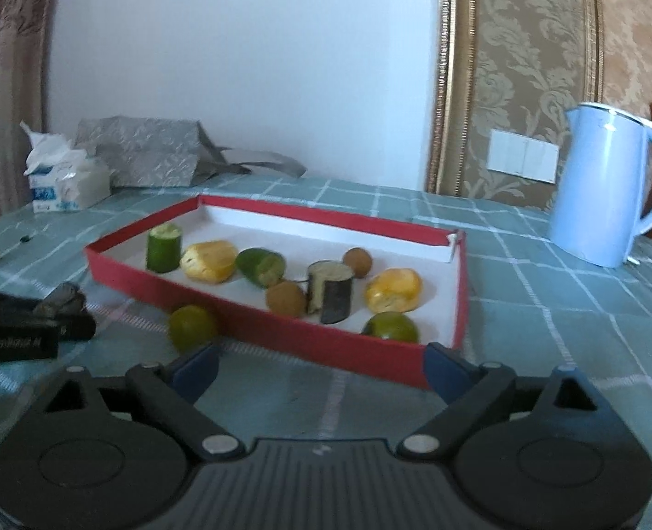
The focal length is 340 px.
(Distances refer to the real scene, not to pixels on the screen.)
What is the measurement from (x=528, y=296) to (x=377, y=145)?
0.568 m

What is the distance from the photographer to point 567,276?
351mm

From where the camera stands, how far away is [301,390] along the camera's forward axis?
192 mm

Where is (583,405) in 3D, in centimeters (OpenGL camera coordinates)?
(6.5, -3.5, -6.3)

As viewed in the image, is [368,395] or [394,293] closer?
[368,395]

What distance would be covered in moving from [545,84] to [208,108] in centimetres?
81.4

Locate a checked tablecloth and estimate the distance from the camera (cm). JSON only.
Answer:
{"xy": [537, 300], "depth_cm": 29.6}

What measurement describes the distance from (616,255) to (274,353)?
0.501 metres

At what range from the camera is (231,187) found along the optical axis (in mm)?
570

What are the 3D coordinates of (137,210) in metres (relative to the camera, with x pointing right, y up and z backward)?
(-0.279, 0.081, -0.450)

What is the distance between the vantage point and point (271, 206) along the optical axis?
0.394m

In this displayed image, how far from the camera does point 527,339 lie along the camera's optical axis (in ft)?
0.792

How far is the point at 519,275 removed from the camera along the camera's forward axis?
0.345 metres

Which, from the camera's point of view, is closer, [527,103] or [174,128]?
[174,128]

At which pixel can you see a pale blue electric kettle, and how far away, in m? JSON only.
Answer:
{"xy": [608, 182], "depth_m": 0.360}

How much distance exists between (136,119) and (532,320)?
26.01 inches

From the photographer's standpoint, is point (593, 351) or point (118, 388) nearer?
point (118, 388)

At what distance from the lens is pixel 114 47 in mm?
728

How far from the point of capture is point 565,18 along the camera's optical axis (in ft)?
1.560
